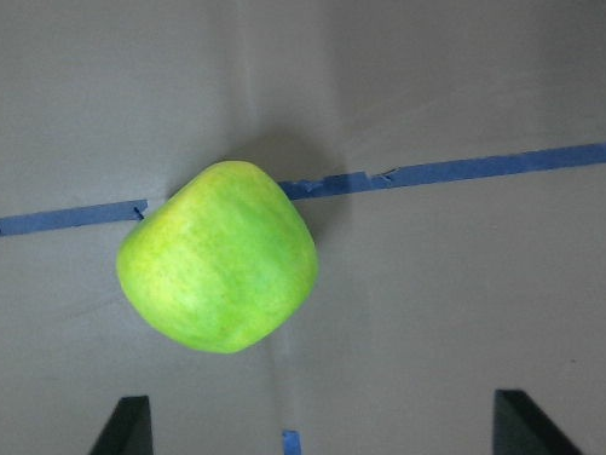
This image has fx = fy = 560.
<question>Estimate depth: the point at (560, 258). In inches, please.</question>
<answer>11.3</answer>
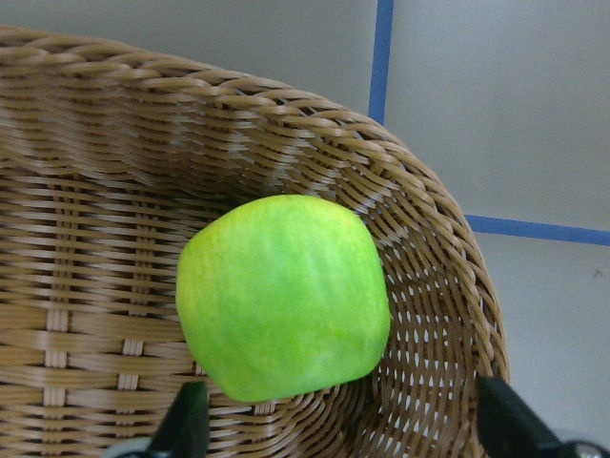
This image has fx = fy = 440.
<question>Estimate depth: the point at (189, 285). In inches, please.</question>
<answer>6.7</answer>
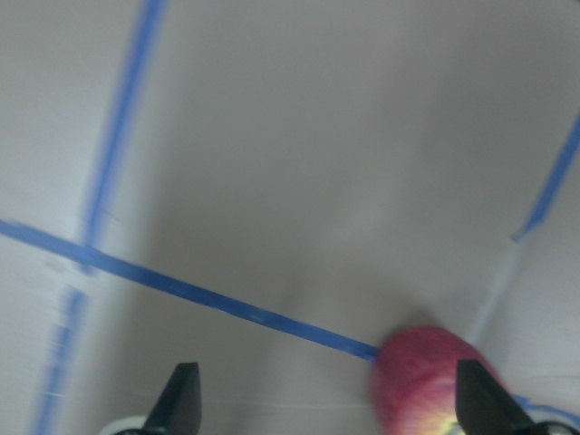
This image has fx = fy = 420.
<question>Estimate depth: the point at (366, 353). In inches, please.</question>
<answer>10.6</answer>
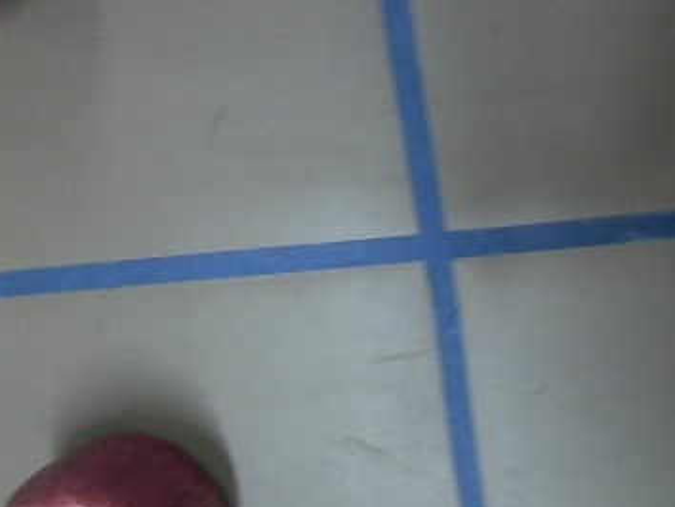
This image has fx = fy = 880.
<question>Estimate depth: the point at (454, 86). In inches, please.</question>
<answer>11.8</answer>
